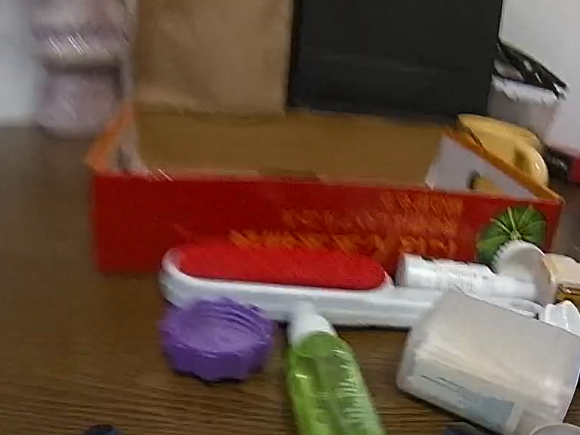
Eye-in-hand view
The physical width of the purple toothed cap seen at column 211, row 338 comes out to 0.054m.
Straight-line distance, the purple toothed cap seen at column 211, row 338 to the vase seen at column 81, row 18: 0.522m.
